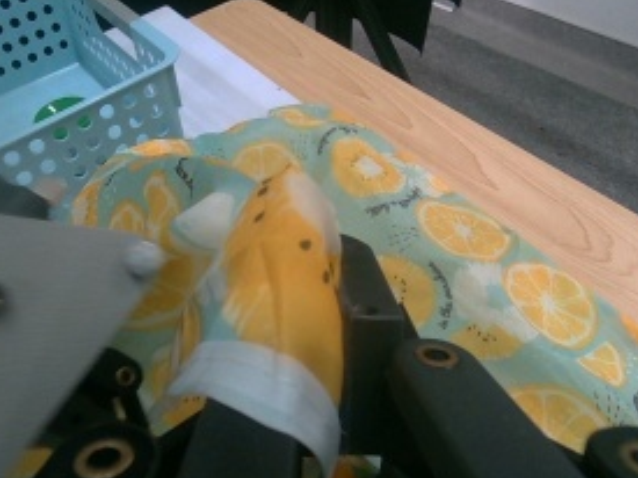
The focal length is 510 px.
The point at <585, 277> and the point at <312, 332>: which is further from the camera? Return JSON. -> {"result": "point at <585, 277>"}
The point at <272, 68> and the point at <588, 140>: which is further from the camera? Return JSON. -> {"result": "point at <588, 140>"}
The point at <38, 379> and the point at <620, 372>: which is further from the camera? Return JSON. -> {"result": "point at <620, 372>"}
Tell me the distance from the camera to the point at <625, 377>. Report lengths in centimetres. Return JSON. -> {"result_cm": 24.7}
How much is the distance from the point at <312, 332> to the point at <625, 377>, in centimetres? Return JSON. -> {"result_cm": 22.6}
